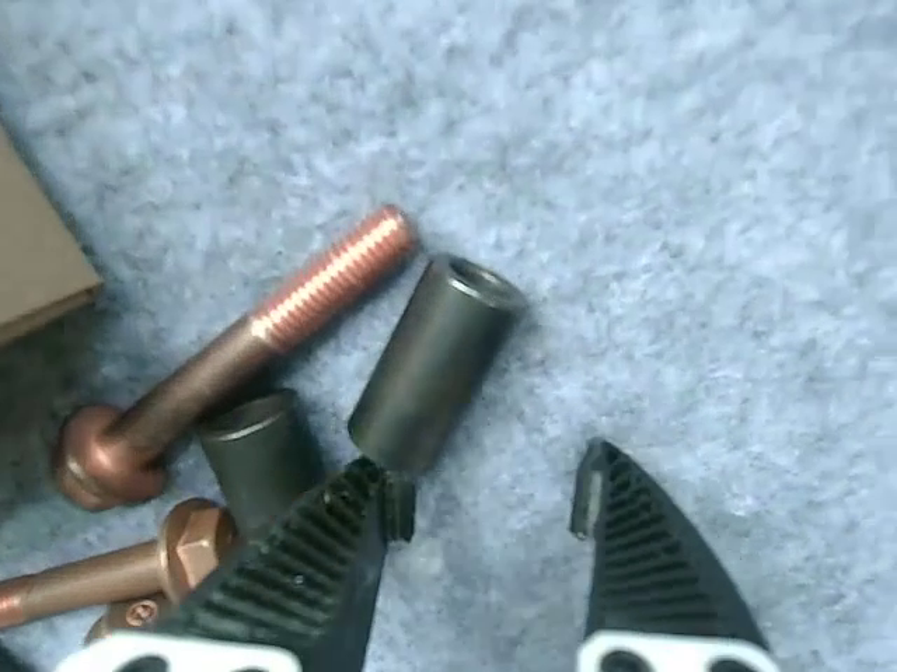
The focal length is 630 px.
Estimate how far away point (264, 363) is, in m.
0.106
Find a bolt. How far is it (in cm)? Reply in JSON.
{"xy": [110, 448], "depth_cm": 10.6}
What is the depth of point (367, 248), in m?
0.099
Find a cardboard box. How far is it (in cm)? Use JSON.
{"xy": [48, 279], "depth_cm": 9.3}
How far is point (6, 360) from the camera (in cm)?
11.5
